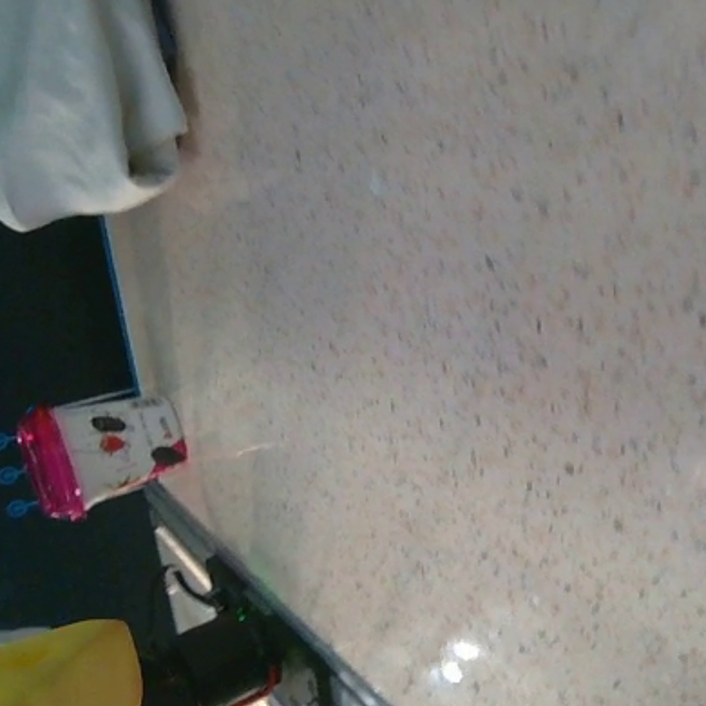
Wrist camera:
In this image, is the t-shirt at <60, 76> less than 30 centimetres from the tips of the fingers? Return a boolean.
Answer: False
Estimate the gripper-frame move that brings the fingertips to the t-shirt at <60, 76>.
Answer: 21.7 centimetres to the left, 5.7 centimetres up, 37.2 centimetres forward
